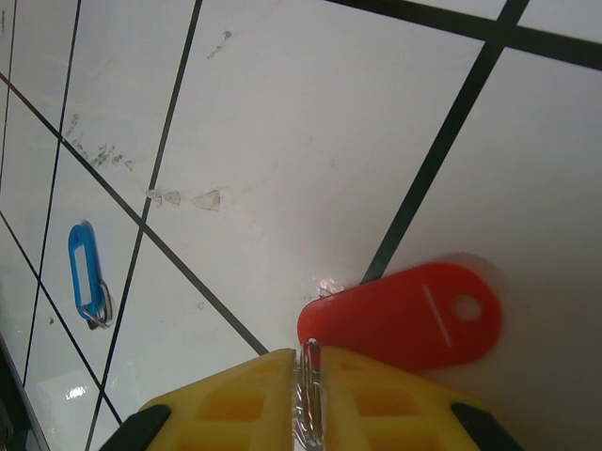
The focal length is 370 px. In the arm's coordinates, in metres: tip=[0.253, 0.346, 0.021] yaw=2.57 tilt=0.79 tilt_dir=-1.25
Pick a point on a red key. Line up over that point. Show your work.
Red key: pixel (400, 315)
Where the gripper would land: (317, 362)
Offset right in the image ≈ 0.020 m
Offset up in the image ≈ 0.013 m
Image right, in the arm's axes = (cos(yaw), sin(yaw)) = (cos(2.57), sin(2.57)) = (-0.841, 0.541)
Image up, in the arm's axes = (-sin(yaw), cos(yaw)) = (-0.541, -0.841)
Move = offset right · image right + offset up · image up = 0.020 · (-0.841, 0.541) + 0.013 · (-0.541, -0.841) = (-0.024, 0.000) m
Target = tip + move = (0.253, 0.346) + (-0.024, 0.000) = (0.229, 0.346) m
Length of the move = √((-0.024)² + 0.000²) = 0.024 m
Lined up already (within 0.02 m)? 0.024 ≥ 0.02, so no
